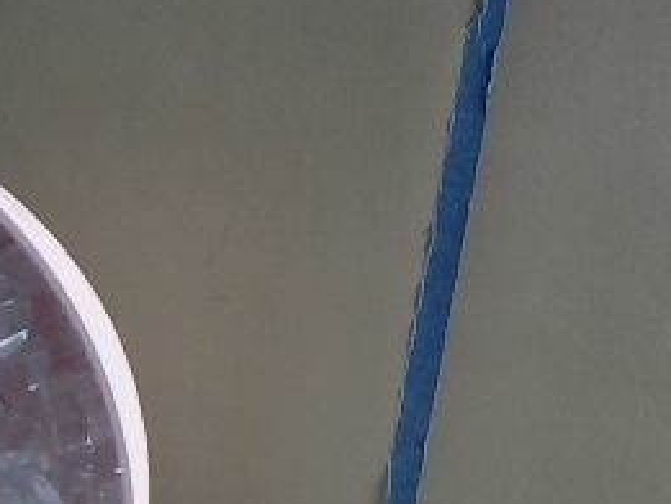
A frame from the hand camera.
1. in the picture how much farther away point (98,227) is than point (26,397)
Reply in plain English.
Point (98,227) is farther from the camera than point (26,397) by 5 cm.
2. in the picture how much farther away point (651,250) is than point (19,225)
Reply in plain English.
Point (651,250) is farther from the camera than point (19,225) by 8 cm.
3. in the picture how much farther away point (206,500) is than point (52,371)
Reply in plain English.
Point (206,500) is farther from the camera than point (52,371) by 5 cm.
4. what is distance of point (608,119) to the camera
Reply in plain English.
The scene depth at point (608,119) is 34 cm.
